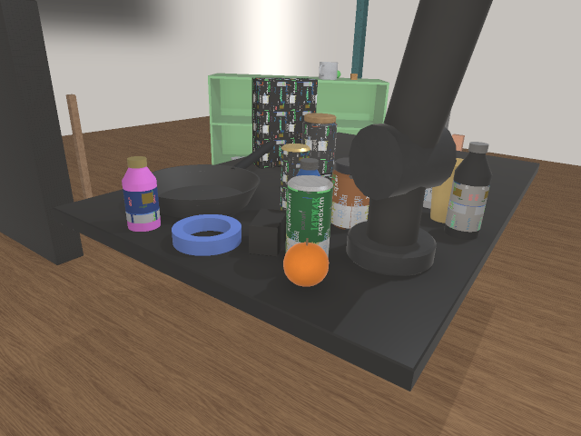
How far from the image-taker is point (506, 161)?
1.252 meters

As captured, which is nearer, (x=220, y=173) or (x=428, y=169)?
(x=428, y=169)

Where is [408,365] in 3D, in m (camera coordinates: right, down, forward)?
(0.120, 0.151, 0.414)

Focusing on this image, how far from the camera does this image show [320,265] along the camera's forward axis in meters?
0.523

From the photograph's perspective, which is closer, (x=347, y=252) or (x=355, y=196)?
(x=347, y=252)

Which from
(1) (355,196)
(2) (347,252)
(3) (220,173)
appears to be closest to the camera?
(2) (347,252)

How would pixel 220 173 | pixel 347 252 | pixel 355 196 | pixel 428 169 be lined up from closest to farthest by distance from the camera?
pixel 428 169 < pixel 347 252 < pixel 355 196 < pixel 220 173

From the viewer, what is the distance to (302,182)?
57.6 centimetres

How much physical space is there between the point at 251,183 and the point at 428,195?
368 millimetres

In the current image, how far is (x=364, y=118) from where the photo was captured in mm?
2260

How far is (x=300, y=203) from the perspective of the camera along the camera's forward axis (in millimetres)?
563

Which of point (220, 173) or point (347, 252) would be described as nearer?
point (347, 252)

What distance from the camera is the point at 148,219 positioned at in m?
0.694

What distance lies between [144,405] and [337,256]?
0.951 metres

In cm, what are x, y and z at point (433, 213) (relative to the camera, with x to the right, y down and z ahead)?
(27.5, -0.8, 77.9)

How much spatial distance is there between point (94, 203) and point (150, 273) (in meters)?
1.223

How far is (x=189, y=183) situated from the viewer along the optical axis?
0.920 metres

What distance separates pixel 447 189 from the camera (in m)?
0.741

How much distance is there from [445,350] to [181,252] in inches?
48.56

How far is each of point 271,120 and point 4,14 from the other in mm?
1306

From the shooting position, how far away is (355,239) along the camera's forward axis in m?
0.610

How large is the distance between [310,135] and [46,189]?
1464mm

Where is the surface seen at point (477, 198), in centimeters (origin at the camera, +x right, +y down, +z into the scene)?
(31.3, -3.3, 67.4)
